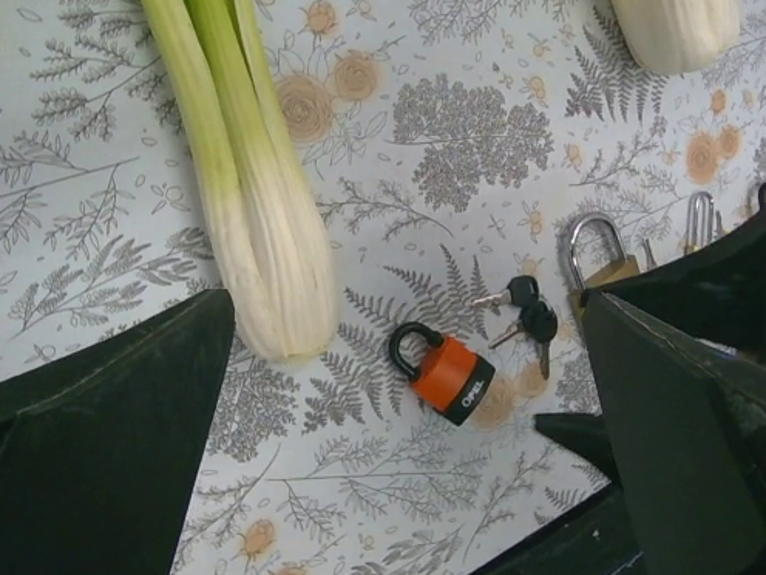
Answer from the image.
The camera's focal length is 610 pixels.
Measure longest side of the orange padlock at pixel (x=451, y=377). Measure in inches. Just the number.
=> 2.8
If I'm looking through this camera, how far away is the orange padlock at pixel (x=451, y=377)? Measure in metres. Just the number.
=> 0.382
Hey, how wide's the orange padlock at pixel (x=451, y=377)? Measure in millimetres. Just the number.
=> 42
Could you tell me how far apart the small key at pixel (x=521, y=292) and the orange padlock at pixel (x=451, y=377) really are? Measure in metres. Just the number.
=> 0.086
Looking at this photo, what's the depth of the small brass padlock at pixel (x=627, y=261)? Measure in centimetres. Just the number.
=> 47.1
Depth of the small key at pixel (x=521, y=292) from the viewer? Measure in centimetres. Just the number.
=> 43.0
